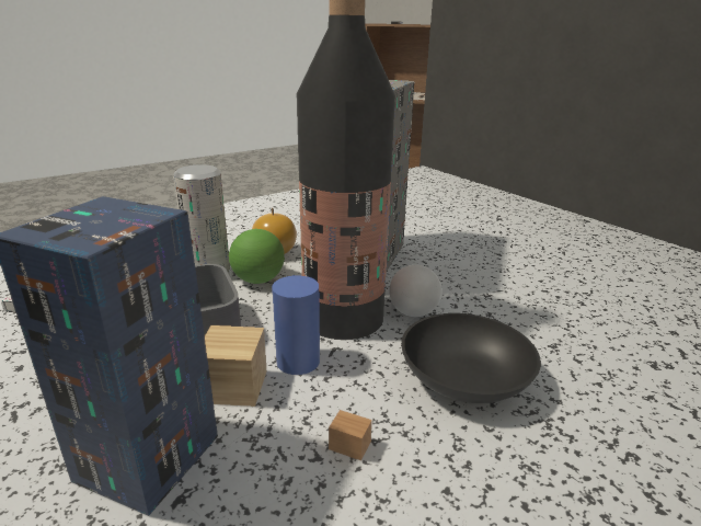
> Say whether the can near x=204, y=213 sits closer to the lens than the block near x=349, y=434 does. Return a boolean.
False
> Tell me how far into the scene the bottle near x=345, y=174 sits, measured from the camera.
The bottle near x=345, y=174 sits about 425 mm away.
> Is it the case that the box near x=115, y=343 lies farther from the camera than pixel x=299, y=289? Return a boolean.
False
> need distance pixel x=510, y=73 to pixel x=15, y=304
approx 862 mm
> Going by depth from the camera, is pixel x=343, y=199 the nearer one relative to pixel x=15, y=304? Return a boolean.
False
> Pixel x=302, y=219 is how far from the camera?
About 470 mm from the camera.
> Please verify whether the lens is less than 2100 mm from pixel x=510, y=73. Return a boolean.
True
